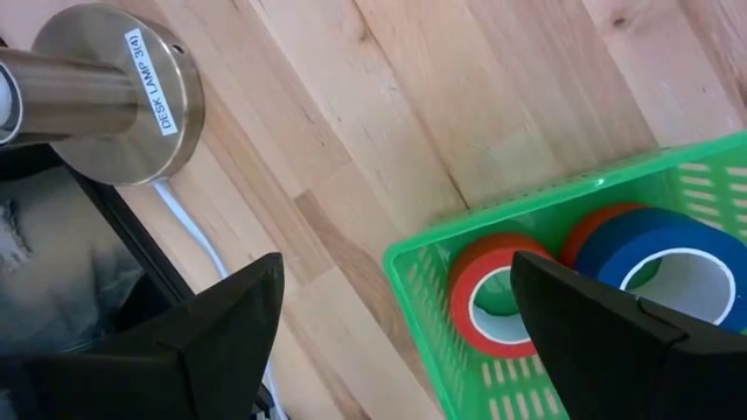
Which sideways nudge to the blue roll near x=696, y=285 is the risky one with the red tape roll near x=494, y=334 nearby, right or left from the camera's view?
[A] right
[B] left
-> B
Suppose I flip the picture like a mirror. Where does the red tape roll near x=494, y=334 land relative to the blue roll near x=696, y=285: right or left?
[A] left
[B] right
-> B
